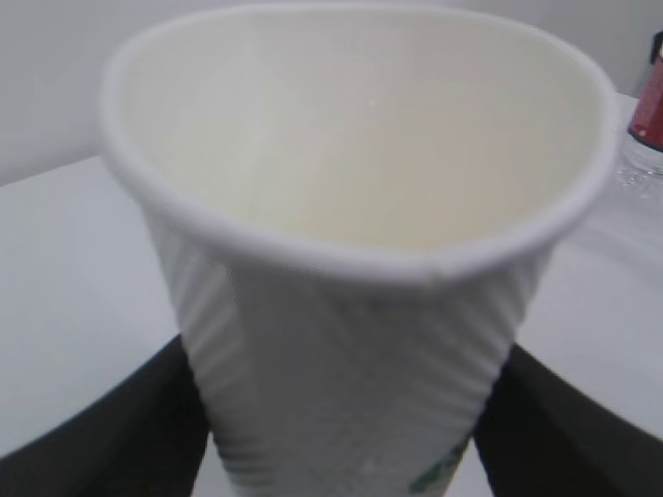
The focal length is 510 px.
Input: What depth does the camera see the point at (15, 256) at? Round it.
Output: ~33 centimetres.
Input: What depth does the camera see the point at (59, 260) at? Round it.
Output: ~33 centimetres.
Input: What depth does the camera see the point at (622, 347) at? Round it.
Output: ~31 centimetres.
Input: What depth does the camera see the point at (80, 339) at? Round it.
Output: ~28 centimetres.
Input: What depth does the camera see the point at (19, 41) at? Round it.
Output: ~36 centimetres.
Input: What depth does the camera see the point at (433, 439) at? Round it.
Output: ~8 centimetres.
